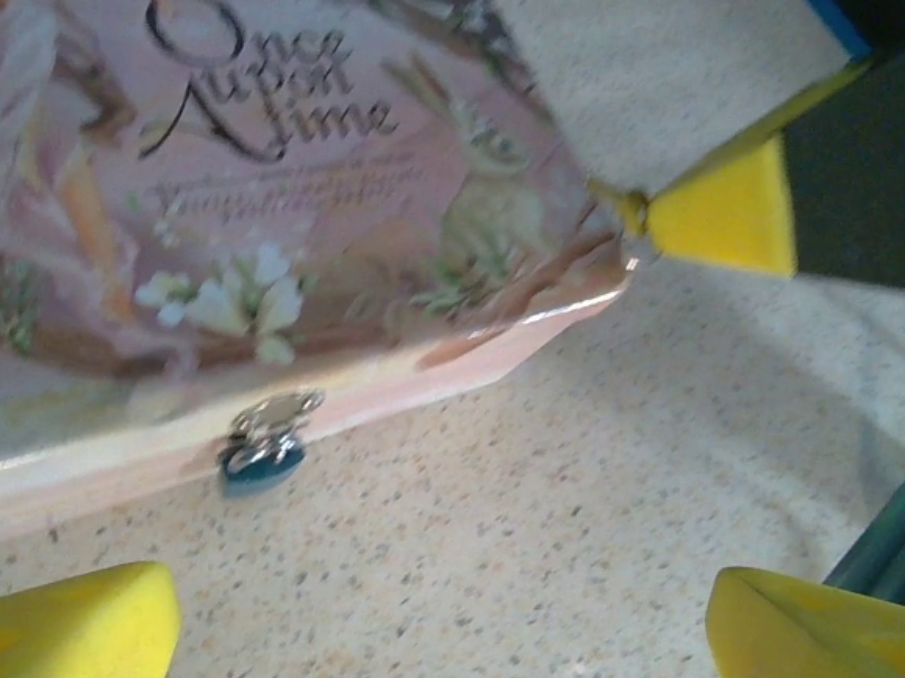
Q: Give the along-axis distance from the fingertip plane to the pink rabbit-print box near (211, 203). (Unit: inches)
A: 3.3in
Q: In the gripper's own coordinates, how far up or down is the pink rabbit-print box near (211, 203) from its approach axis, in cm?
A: up by 4.2cm
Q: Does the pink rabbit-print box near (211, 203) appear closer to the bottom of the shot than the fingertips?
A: no
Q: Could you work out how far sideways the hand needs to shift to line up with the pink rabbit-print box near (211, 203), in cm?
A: left by 5.8cm
